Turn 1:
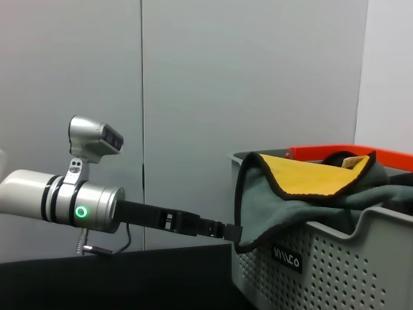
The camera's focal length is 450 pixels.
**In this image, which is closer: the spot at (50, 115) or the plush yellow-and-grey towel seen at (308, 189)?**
The plush yellow-and-grey towel seen at (308, 189)

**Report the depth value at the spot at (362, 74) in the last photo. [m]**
0.842 m

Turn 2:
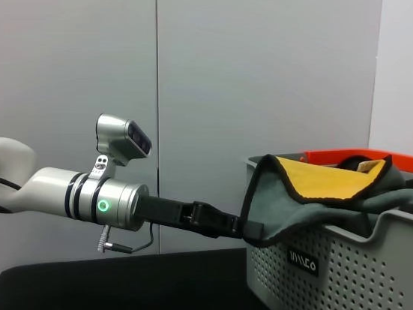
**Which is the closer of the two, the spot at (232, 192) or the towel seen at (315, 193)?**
The towel seen at (315, 193)

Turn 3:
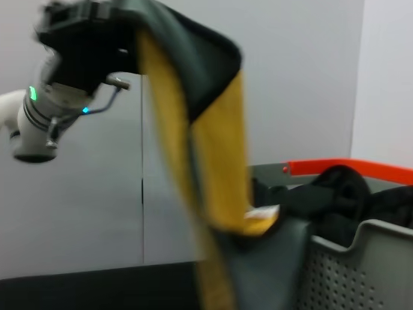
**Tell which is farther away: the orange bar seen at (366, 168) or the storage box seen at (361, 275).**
The orange bar

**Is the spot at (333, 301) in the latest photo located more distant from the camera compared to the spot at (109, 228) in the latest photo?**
No

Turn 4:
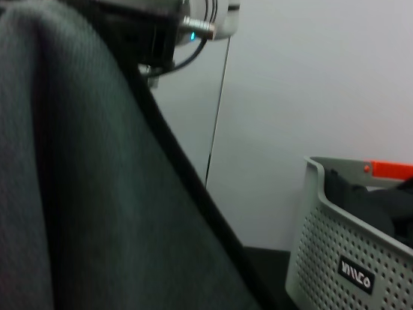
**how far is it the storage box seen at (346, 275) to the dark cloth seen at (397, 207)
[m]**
0.107 m

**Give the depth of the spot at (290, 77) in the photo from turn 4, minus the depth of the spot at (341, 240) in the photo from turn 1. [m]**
0.298 m

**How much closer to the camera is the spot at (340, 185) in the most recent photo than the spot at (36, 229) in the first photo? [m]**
0.209 m

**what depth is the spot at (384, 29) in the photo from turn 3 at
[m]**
0.781 m

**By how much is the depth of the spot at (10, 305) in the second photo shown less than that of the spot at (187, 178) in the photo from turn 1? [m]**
0.177 m

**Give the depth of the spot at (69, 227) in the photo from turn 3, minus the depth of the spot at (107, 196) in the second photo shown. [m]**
0.261 m

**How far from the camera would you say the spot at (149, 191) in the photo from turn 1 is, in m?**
0.792 m

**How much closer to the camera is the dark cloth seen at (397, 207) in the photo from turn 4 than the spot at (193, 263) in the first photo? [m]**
0.223 m

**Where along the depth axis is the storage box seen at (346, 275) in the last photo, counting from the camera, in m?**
0.497 m

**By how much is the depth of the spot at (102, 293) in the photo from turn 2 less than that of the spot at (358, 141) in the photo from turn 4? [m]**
0.105 m

